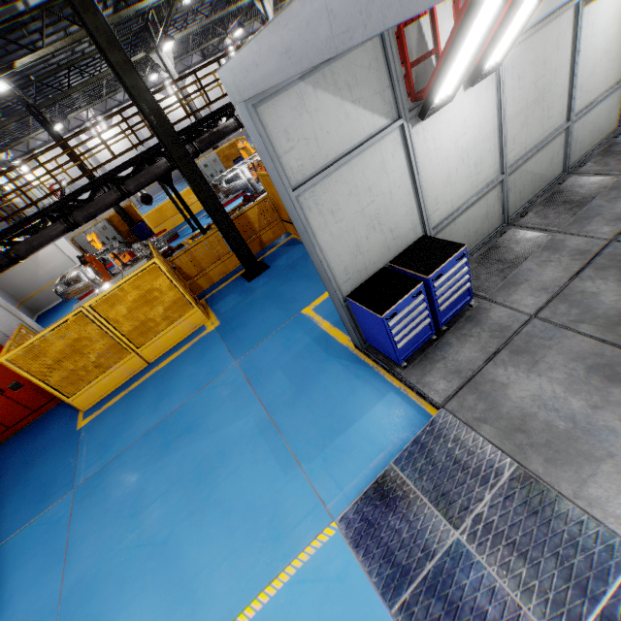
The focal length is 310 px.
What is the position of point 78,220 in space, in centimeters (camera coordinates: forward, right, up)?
(1058, -792, 306)

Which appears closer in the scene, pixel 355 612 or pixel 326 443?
pixel 355 612

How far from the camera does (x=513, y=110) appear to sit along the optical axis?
5.23 metres

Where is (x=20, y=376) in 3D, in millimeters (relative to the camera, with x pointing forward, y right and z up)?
(8406, -7841, -1799)

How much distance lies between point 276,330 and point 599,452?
18.6ft

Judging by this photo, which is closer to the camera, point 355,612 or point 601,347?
point 355,612

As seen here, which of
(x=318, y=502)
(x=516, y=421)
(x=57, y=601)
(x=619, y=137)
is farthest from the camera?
(x=619, y=137)

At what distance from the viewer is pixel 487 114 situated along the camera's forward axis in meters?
4.98

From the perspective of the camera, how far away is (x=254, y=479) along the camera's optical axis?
15.6 ft

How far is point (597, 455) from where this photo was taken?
3.17 metres

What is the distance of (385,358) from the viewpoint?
514 centimetres

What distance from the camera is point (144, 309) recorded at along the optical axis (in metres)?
8.02

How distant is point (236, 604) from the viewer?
12.1 ft

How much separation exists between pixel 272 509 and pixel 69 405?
7701 millimetres

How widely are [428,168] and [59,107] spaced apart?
3197cm

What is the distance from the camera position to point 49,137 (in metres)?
28.2

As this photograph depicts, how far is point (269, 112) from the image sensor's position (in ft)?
11.0

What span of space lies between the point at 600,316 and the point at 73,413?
11.4 metres

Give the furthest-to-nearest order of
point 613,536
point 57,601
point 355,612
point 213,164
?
point 213,164
point 57,601
point 355,612
point 613,536

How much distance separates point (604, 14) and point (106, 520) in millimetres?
12416

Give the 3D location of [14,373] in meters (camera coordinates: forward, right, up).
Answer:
(8.30, -7.92, -1.67)

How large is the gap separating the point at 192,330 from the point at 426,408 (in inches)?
266

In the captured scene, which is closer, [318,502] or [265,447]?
[318,502]
